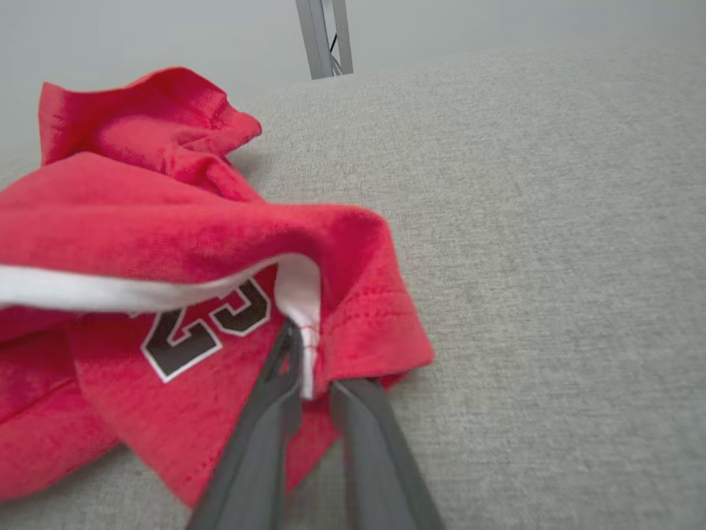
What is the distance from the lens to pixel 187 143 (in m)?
0.15

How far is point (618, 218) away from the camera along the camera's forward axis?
14.4 cm

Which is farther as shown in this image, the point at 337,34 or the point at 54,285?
the point at 337,34

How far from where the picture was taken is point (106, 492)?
0.09 m

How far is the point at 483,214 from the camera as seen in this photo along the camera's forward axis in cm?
15.2

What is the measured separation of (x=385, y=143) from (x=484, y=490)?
0.17 metres

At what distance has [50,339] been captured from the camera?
8.9cm

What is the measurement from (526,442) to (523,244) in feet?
0.24

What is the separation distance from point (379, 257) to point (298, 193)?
0.318 feet

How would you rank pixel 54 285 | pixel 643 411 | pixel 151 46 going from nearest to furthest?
pixel 54 285
pixel 643 411
pixel 151 46

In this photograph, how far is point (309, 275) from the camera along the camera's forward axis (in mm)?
94

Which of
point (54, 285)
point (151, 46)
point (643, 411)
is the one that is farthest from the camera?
point (151, 46)

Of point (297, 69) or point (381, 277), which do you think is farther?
point (297, 69)

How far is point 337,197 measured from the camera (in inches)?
6.79

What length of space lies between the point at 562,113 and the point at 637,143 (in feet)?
0.13

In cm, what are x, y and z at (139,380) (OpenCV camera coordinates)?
(-5.2, 2.8, 8.2)

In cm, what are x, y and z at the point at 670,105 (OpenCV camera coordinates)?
(16.0, -8.0, 20.0)

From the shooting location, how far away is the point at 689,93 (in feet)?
0.68

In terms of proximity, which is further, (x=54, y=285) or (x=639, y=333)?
(x=639, y=333)

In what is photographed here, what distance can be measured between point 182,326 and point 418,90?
228 millimetres

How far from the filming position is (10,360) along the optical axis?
8.4 centimetres

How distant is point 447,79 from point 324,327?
23.1 centimetres

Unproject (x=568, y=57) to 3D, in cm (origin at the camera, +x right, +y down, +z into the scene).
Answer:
(14.4, -13.9, 26.6)
